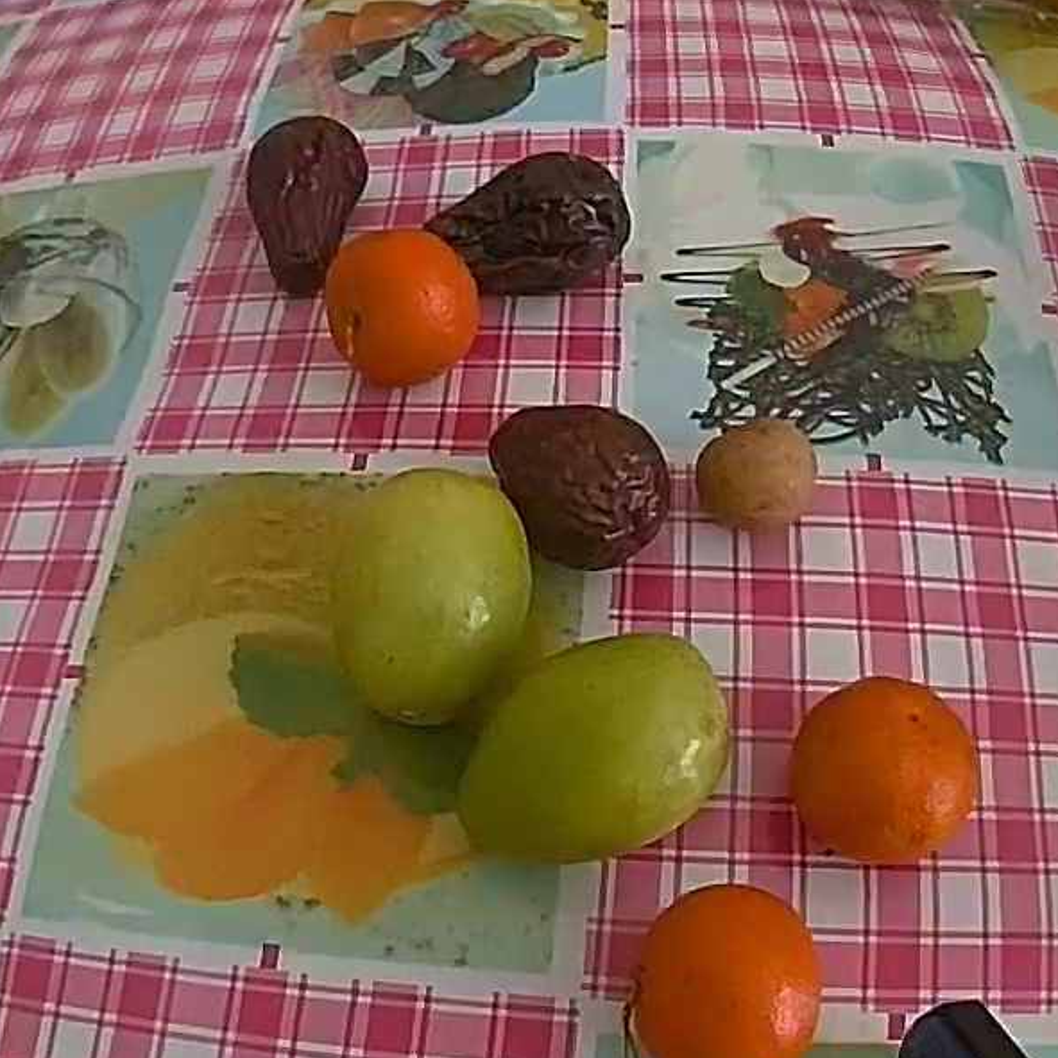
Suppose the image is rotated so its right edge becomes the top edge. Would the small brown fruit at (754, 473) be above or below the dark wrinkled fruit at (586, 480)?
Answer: Above.
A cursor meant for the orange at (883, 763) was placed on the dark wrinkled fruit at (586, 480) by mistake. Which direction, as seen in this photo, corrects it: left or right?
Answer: Right.
